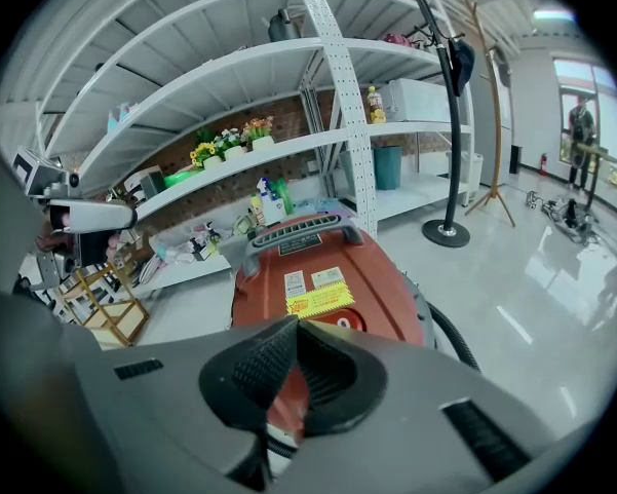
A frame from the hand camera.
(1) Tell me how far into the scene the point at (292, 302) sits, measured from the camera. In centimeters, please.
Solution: ~14.6 centimeters
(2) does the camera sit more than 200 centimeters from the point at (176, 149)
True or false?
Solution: false
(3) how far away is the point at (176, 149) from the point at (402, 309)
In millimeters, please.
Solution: ~1615 millimeters
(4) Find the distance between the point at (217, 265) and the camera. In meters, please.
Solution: ~0.769 meters
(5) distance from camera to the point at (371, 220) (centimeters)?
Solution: ~78.9 centimeters
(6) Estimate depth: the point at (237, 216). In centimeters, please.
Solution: ~125.6 centimeters
